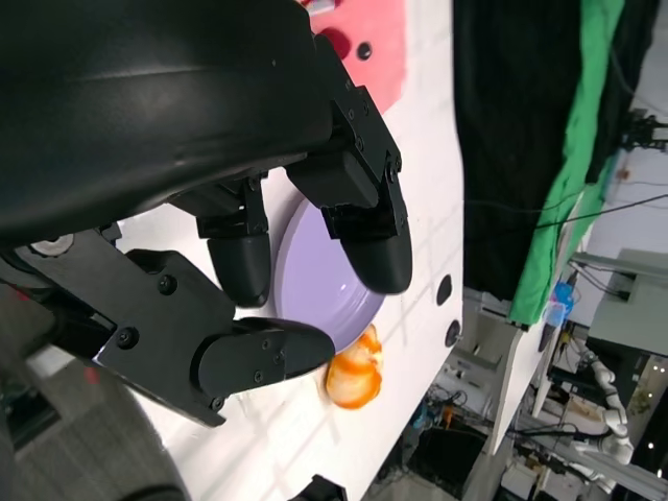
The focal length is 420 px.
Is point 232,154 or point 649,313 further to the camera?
point 649,313

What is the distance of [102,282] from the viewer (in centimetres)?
7.4

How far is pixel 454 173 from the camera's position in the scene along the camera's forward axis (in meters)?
0.645

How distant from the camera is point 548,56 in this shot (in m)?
0.747

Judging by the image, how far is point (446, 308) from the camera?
781 mm

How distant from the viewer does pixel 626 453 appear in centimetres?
213.9

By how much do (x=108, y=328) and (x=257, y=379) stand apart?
0.040m

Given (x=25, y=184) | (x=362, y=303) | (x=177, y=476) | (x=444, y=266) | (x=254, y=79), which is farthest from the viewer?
(x=444, y=266)

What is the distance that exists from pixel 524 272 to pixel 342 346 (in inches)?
27.80

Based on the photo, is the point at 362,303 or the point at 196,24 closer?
the point at 196,24

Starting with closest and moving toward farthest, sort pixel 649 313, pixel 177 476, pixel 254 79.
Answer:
pixel 254 79
pixel 177 476
pixel 649 313

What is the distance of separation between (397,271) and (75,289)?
103 millimetres

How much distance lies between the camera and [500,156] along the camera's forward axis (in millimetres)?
883

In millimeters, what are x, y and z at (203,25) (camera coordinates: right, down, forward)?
(-22, -36, 65)

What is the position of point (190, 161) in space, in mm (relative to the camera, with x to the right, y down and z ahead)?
(-24, -14, 66)

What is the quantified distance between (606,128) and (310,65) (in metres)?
1.205

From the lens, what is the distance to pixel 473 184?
948 mm

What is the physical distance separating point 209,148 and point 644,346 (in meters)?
1.526

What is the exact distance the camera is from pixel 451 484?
233.5 centimetres

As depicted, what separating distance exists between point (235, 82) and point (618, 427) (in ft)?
8.826

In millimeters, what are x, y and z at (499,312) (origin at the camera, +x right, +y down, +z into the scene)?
(432, 168, 1117)

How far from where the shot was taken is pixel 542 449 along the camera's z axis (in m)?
2.493
